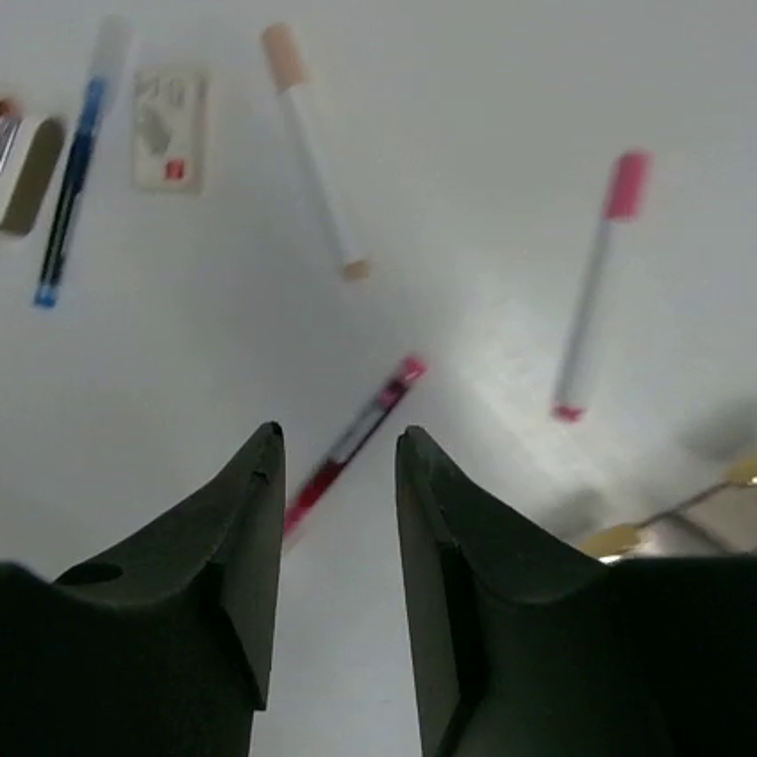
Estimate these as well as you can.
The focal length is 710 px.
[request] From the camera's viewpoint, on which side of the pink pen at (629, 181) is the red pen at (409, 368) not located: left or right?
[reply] right
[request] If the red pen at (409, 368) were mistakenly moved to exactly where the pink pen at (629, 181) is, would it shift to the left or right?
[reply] right
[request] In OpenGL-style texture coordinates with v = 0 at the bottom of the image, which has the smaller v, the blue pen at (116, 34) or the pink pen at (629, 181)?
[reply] the pink pen
